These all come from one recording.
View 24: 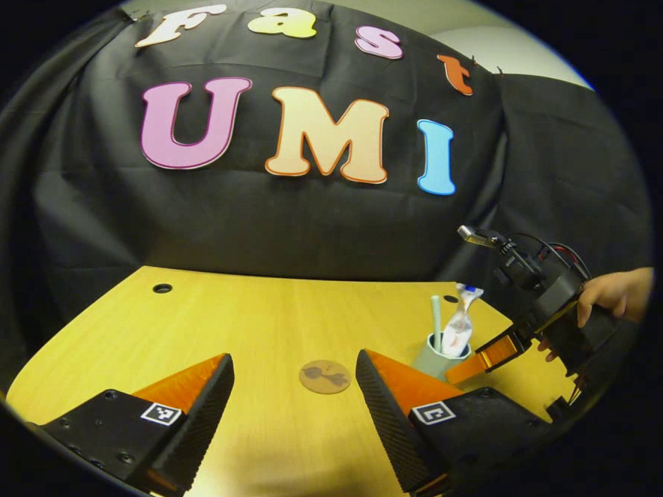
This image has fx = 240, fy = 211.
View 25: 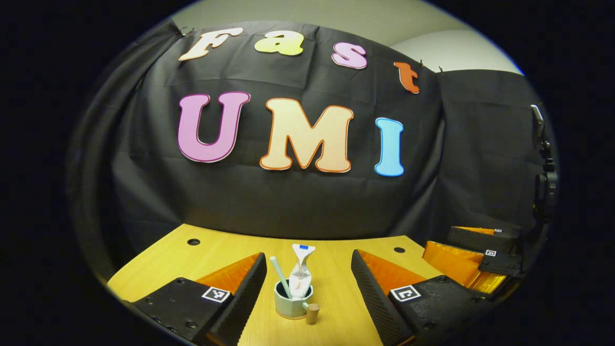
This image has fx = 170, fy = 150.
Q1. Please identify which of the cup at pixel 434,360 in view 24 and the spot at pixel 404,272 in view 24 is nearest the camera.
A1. The cup at pixel 434,360 in view 24, it seems.

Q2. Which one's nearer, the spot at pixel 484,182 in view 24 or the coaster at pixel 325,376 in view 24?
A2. The coaster at pixel 325,376 in view 24, it seems.

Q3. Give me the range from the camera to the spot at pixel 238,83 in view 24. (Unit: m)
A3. It's about 0.429 m away.

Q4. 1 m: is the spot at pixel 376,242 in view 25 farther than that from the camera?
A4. no

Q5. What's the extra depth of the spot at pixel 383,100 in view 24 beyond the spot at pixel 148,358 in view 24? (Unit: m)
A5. Approximately 0.316 m.

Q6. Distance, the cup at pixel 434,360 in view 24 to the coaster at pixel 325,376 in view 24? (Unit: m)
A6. Straight line: 0.171 m.

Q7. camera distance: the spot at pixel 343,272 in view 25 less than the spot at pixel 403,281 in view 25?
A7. no

